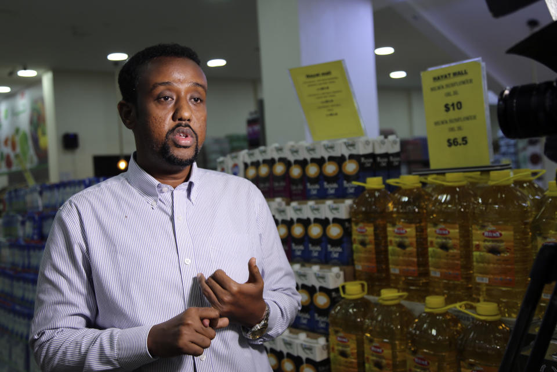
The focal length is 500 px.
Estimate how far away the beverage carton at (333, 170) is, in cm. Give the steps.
Opposite edges: (330, 141), (332, 199)
Real size ≈ 29.4 cm
Size in the image = √((332 − 330)² + (199 − 141)²) = 58 px
Distance = focal length × real size ÷ size in the image = 500 × 29.4 ÷ 58 = 253.4 cm
